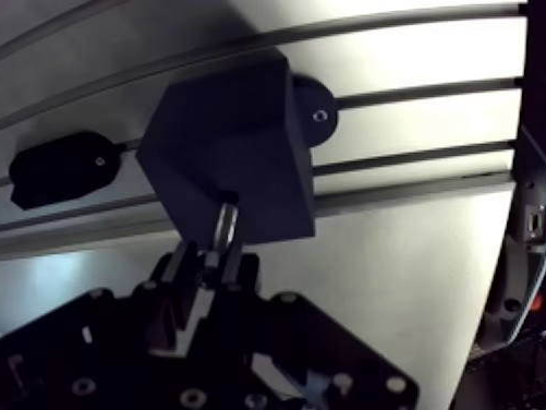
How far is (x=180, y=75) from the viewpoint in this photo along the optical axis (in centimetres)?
23.7

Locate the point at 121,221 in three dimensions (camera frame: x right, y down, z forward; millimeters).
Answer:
(-126, 14, 332)

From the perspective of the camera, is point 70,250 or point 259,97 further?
point 70,250

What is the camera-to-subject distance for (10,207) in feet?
1.072

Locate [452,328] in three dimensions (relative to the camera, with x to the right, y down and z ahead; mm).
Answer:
(194, 133, 407)

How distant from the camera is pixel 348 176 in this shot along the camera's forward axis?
0.939 ft

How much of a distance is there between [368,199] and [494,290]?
0.187m

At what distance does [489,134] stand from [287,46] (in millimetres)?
147

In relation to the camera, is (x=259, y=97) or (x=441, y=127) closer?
(x=259, y=97)

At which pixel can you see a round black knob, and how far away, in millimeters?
[314,108], 238 millimeters

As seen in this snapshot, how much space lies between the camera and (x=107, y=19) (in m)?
0.211

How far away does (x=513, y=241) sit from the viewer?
1.040 feet

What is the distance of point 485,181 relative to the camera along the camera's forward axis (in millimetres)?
275

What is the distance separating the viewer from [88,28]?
21.5 centimetres

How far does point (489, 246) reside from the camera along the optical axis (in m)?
0.312

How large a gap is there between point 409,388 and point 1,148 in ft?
1.069

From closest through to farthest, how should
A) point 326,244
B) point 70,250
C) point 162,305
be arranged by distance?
point 162,305 < point 326,244 < point 70,250

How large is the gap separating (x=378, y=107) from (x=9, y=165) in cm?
27.6
